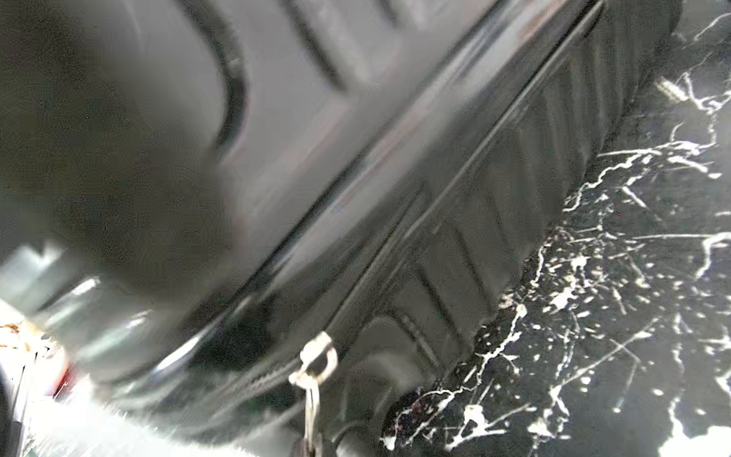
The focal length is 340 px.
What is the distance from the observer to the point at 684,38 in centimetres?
25.2

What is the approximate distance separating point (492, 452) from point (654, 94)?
0.699 ft

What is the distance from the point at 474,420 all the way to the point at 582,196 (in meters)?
0.129

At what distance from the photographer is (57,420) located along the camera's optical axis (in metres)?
0.337

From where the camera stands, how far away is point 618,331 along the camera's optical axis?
0.155 m

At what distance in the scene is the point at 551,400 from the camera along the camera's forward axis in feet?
0.485

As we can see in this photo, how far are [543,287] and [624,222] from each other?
4.8cm

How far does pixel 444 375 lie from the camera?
156 millimetres

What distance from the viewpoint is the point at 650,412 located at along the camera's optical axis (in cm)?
13.3

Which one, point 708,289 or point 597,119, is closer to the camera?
point 708,289

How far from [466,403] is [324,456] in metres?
0.106

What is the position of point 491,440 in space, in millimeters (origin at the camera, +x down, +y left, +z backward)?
(84, -52, -146)

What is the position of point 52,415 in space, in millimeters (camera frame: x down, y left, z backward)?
(212, 381, -352)

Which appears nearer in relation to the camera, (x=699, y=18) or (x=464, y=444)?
(x=464, y=444)

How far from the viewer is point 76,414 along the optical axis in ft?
1.066

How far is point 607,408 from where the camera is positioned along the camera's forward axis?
0.139 meters

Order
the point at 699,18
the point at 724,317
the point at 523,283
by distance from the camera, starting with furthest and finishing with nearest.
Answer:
the point at 699,18 > the point at 523,283 > the point at 724,317

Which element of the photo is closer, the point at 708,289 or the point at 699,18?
the point at 708,289

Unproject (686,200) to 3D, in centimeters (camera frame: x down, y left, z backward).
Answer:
(-1.0, -14.5, -18.2)

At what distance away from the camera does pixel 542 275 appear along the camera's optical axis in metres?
0.187

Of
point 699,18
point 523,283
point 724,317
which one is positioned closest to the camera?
point 724,317

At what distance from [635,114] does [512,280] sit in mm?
131
